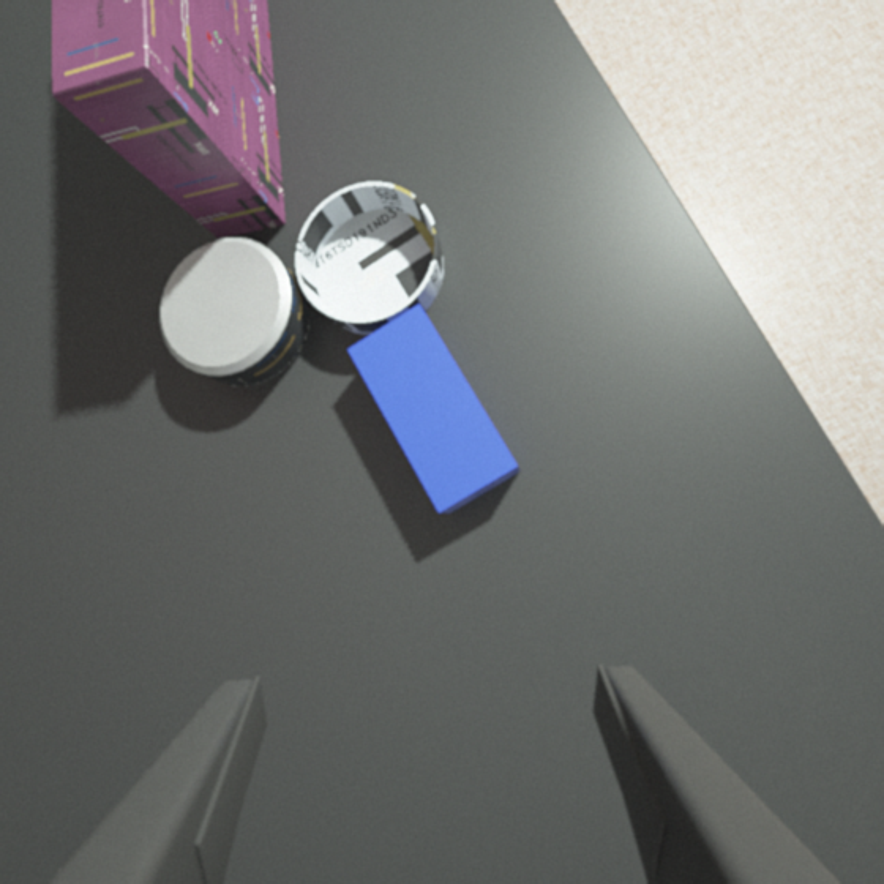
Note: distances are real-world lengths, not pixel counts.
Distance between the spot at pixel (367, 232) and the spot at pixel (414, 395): 12 cm
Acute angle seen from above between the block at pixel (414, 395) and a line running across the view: 60 deg
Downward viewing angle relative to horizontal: 77 deg
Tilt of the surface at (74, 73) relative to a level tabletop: 0 deg
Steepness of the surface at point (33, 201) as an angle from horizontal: 0 deg
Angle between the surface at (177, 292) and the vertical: 90 deg
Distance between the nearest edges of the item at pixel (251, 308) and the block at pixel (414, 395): 4 cm
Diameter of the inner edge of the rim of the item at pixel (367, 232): 8 cm
